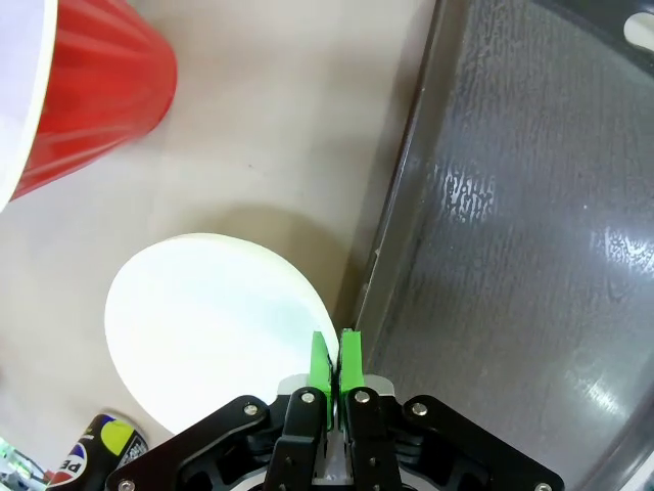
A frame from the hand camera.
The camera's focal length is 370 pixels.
Is the spot at (207, 288) further back in the scene than the spot at (342, 297)? Reply YES or NO.
NO
Is the spot at (557, 175) further back in the scene than the spot at (94, 380)? Reply YES or NO.
NO
Is the small white bowl at (204, 338) further back in the scene than the spot at (586, 438)? Reply YES or NO.
NO
Given 8 cm, is the spot at (413, 135) nearer the camera than that? Reply YES or NO.
NO
The spot at (152, 150) — depth, in cm? Leave out the unit.
16.6
